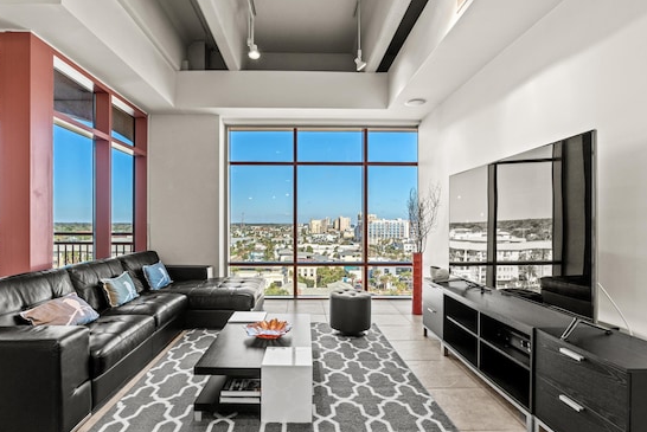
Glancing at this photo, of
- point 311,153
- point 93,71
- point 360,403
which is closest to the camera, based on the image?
point 360,403

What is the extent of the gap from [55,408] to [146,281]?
8.51ft

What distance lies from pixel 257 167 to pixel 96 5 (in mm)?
3197

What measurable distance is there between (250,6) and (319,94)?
4.70 ft

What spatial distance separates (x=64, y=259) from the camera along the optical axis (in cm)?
408

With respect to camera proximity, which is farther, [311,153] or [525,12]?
[311,153]

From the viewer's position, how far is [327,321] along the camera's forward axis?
463 cm

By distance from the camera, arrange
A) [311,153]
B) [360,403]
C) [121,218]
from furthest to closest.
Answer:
1. [311,153]
2. [121,218]
3. [360,403]

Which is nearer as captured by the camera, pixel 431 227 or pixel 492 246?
pixel 492 246

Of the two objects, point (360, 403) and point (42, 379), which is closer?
point (42, 379)

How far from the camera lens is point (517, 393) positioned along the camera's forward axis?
7.86 ft

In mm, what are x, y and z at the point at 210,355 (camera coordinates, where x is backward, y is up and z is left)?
(-2425, -964, 784)

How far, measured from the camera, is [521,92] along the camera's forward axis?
126 inches

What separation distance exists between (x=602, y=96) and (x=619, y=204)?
0.70 metres

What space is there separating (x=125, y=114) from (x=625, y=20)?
17.7ft

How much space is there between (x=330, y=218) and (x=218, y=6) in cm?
345

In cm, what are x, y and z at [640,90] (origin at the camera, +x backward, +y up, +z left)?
(-215, 71, -178)

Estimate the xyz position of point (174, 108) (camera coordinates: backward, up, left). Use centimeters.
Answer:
(-512, 156, 216)

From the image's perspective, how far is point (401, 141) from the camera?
615cm

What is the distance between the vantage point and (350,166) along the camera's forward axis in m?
6.04

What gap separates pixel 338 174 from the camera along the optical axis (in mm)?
6052

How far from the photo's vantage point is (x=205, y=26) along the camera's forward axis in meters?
4.97

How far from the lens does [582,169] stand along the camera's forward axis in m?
2.11
